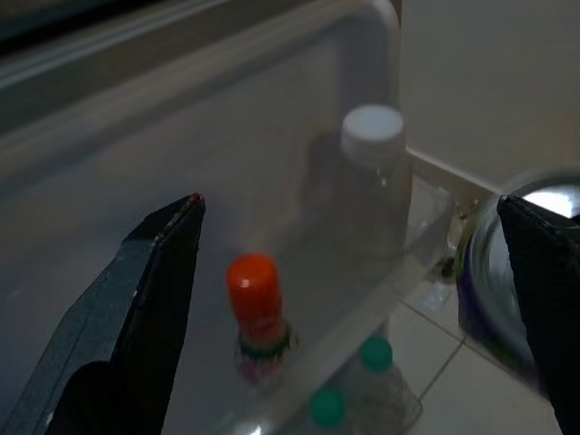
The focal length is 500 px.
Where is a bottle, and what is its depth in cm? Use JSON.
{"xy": [375, 175], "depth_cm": 29.9}
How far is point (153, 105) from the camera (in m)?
0.23
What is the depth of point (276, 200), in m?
0.36
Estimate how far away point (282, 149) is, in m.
0.34
